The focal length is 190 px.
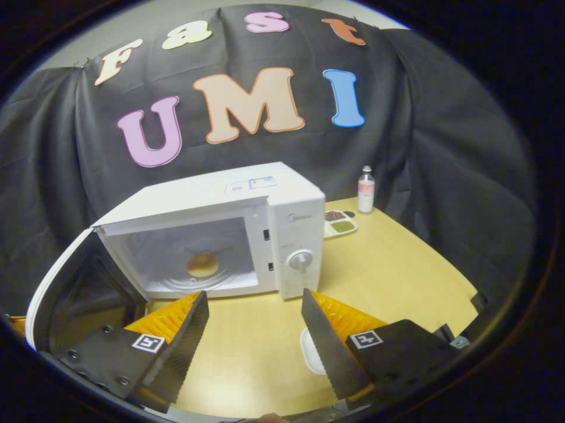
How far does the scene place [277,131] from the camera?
24.29 inches

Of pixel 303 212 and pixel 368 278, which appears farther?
pixel 368 278

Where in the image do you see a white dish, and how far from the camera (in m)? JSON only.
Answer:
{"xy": [309, 352], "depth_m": 0.232}

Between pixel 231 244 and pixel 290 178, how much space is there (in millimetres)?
267

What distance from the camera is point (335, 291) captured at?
0.373 meters

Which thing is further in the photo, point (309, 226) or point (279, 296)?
point (279, 296)

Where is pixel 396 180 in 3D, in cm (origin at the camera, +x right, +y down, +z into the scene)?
(58.4, -17.9, 80.8)

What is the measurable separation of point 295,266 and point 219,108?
1.973 feet

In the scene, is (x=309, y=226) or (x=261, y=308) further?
(x=261, y=308)

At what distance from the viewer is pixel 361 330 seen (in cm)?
7.8

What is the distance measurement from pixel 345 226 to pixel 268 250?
1.206 feet

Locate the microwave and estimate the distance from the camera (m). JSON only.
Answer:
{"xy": [252, 200], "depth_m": 0.274}

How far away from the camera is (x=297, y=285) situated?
33.6cm

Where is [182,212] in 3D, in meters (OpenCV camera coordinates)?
(-0.152, 0.002, 0.257)

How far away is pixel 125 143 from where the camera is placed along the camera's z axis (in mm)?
464

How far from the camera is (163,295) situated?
0.330 m

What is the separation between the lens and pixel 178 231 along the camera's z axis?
52.9cm

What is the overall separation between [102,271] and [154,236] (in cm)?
28.7

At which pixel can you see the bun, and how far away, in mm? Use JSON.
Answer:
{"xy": [202, 264], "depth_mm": 396}

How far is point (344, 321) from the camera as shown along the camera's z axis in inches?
3.58
